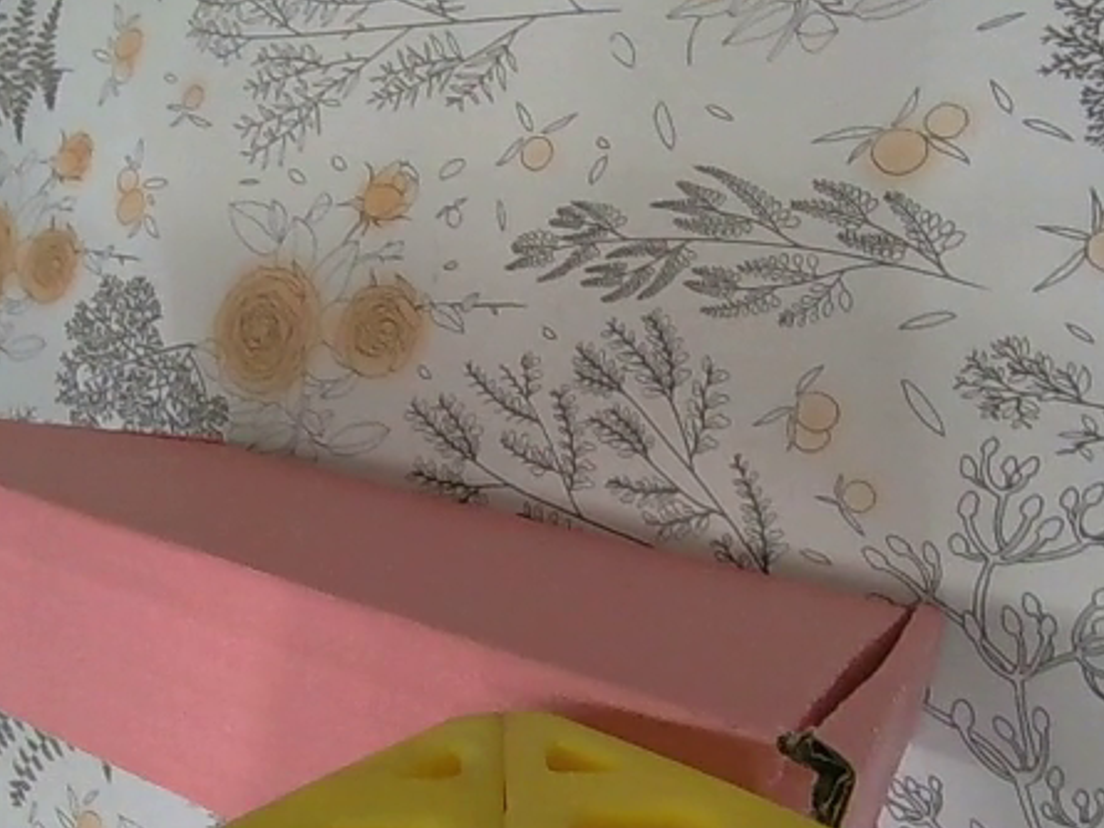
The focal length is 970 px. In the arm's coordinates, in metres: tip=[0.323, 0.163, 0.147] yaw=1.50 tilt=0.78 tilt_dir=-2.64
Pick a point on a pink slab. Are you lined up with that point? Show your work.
Pink slab: at (231, 623)
Where the gripper would land if lowered straight down: (791, 657)
Error right in the image ≈ -0.038 m
Error up in the image ≈ 0.013 m
Image right, in the arm's axes = (cos(yaw), sin(yaw)) = (cos(1.50), sin(1.50)) = (0.071, 0.997)
Image up, in the arm's axes = (-sin(yaw), cos(yaw)) = (-0.997, 0.071)
Move = error right × image right + error up × image up = -0.038 × (0.071, 0.997) + 0.013 × (-0.997, 0.071) = (-0.016, -0.037) m
Target = tip + move = (0.323, 0.163) + (-0.016, -0.037) = (0.307, 0.126) m
Distance to move = √((-0.016)² + (-0.037)²) = 0.040 m
Lined up (within 0.02 m)? 0.040 ≥ 0.02, so no
